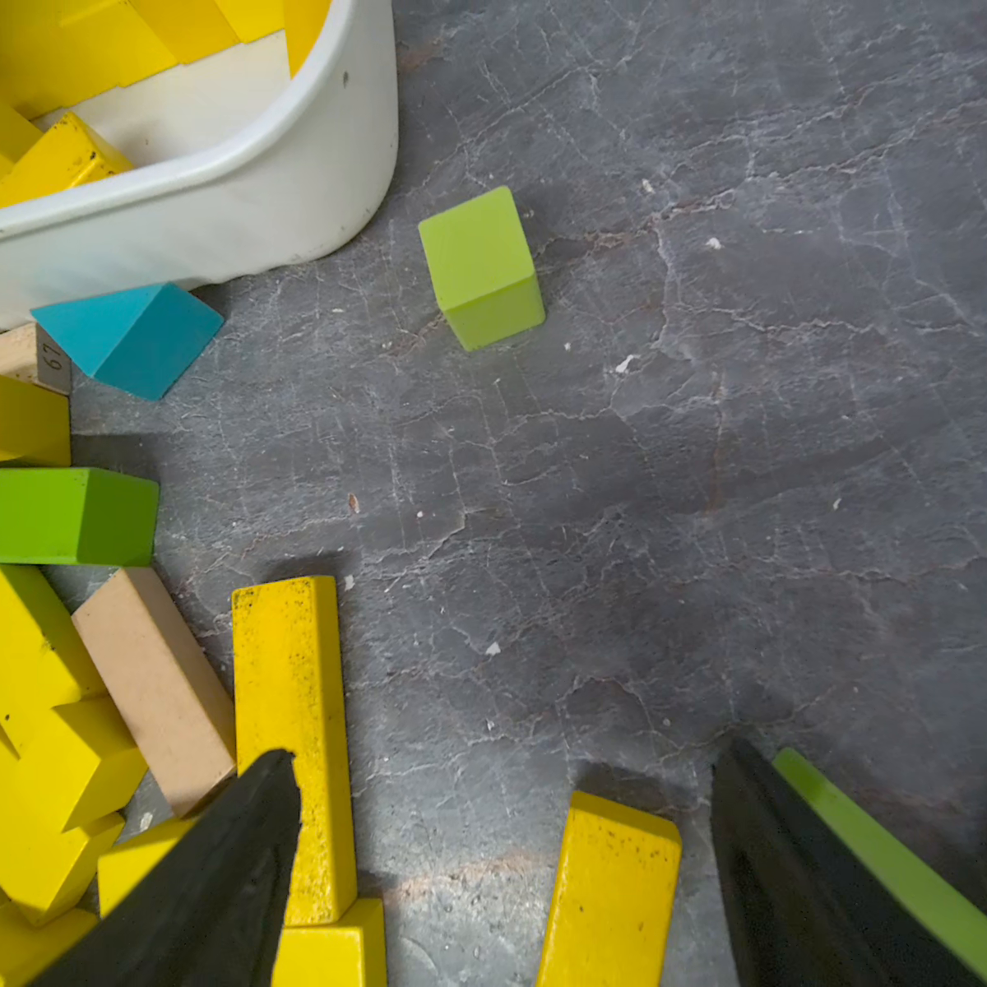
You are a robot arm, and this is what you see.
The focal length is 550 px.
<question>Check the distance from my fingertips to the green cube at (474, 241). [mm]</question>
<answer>136 mm</answer>
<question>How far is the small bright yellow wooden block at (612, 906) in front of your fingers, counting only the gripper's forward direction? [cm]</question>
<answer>2.0 cm</answer>
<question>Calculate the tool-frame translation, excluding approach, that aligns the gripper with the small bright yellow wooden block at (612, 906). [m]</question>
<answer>right: 0.029 m / down: 0.070 m</answer>
